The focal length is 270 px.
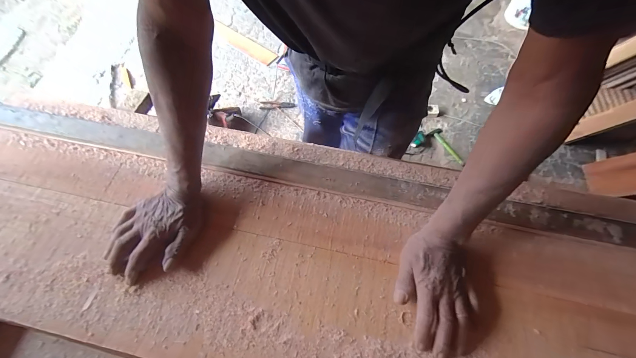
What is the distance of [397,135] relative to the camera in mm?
575

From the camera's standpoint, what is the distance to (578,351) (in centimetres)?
37.4

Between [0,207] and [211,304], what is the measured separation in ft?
1.35

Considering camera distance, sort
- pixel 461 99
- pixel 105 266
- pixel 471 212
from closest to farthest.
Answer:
1. pixel 471 212
2. pixel 105 266
3. pixel 461 99

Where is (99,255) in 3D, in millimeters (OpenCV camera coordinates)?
(-346, 121, 428)

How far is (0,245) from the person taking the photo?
17.06 inches

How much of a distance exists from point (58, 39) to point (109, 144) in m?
2.31

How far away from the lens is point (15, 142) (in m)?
0.53

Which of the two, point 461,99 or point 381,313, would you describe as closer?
point 381,313

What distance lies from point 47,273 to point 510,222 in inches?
29.21

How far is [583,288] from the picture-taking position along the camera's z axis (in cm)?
41.3

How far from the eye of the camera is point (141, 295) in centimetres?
40.2

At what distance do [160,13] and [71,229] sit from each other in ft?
1.26

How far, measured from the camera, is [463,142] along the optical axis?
1386 millimetres

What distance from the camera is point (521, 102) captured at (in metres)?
0.29

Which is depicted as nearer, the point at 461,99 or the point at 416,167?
the point at 416,167

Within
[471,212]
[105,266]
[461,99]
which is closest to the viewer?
[471,212]

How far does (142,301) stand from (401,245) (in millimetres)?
403

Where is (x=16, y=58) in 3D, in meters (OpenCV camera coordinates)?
(-2.127, -0.851, 1.910)

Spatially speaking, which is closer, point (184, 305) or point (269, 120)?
point (184, 305)

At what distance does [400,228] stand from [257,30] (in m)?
1.79

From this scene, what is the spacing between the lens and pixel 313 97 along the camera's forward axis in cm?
51.3

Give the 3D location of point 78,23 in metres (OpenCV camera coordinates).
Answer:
(-1.787, -1.164, 2.022)
